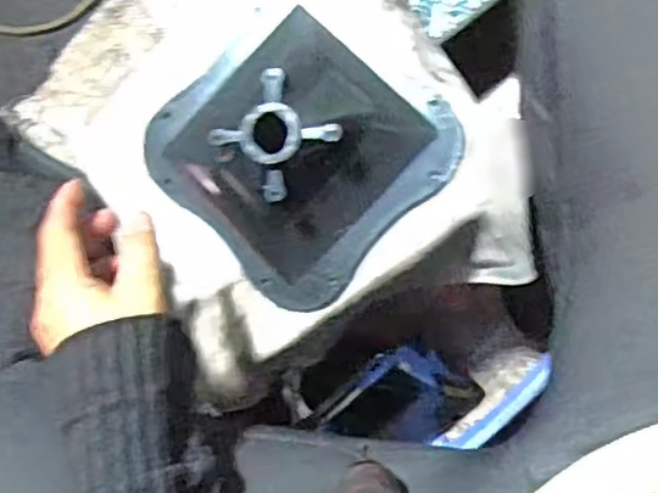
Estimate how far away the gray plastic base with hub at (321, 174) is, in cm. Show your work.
Opposite edges: (448, 103), (260, 291)
True size ≈ 17.9 cm
Apparent size = √((448 - 260)² + (291 - 103)²) = 266 px
Focal length ≈ 760 px
Depth = focal length · true size / apparent size = 760 · 17.9 / 266 = 51.1 cm
